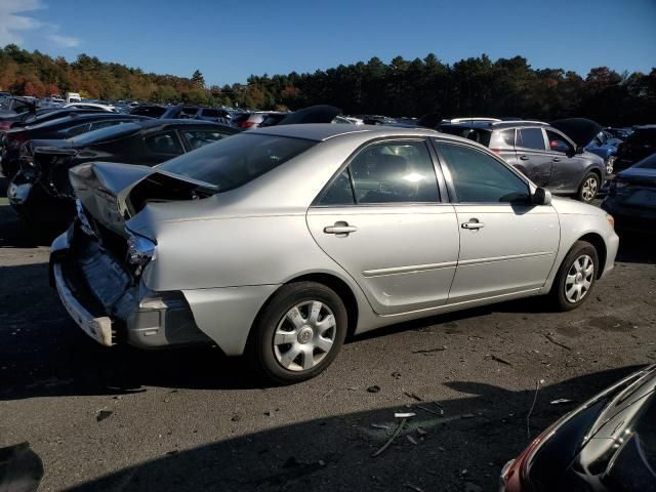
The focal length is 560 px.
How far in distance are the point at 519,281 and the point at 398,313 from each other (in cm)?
130

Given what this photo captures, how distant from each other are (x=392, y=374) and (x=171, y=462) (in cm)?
164

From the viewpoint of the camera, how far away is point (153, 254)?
119 inches

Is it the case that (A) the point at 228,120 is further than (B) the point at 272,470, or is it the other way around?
(A) the point at 228,120

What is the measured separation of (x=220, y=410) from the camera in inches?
131

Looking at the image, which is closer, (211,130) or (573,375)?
(573,375)

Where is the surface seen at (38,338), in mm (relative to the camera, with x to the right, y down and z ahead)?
(-2149, 688, 4172)

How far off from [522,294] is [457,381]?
1370 mm

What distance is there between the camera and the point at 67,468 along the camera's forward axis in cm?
273

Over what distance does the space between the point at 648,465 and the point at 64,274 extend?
11.9 feet

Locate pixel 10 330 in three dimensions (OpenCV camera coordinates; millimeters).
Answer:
(-2423, 646, 4293)

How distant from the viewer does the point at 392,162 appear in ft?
13.4

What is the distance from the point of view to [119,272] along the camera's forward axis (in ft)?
11.6

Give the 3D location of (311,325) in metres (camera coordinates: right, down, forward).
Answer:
(-0.11, 0.51, 3.59)

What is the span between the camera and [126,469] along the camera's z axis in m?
2.74

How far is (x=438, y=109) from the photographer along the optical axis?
228 ft

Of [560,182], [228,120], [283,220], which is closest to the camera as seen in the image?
[283,220]

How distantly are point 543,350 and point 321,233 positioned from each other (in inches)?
85.2

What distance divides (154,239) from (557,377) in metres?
2.89

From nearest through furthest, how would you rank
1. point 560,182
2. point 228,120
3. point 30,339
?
point 30,339, point 560,182, point 228,120

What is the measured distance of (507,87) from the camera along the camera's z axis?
59.1 metres

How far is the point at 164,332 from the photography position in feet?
10.3

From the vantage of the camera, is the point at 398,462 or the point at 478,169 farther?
the point at 478,169
